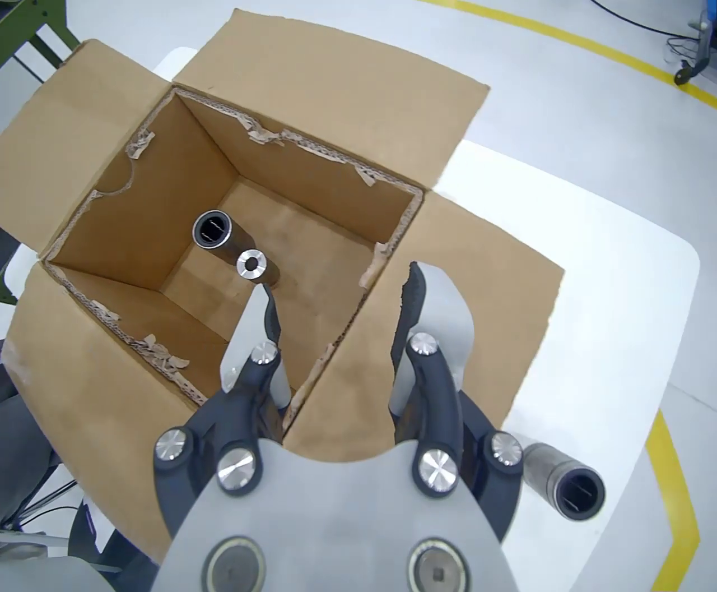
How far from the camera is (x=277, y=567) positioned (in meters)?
0.044

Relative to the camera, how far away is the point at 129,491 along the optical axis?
7.48 inches

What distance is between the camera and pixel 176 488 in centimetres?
6.2

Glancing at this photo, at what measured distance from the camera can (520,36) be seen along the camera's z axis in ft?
3.846

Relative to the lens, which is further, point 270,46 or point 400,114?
point 270,46

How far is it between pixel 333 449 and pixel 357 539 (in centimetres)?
14.7

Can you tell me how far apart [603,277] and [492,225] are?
0.253 meters

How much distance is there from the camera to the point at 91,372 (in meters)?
0.211

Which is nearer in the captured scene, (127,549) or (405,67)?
(405,67)

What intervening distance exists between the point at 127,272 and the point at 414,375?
397 mm

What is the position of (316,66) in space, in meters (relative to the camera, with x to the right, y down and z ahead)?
(-0.028, -0.205, 0.246)

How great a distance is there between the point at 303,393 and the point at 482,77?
1.523 metres

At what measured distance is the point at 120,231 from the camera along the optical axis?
0.304 meters

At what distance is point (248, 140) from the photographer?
11.54 inches

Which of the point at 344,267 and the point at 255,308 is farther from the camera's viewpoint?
the point at 344,267

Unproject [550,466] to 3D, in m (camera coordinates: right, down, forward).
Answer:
(0.200, 0.180, 0.239)

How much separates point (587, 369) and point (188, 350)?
1.472ft

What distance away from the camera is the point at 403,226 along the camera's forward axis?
0.208 m

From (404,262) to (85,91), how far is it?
380mm

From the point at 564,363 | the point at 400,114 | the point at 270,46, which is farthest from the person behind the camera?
the point at 564,363

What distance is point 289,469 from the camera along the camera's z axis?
0.058 metres

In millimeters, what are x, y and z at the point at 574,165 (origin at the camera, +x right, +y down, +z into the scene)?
(904, -463, 982)

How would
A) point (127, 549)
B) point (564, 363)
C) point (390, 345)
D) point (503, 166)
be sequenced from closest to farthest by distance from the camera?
1. point (390, 345)
2. point (564, 363)
3. point (503, 166)
4. point (127, 549)
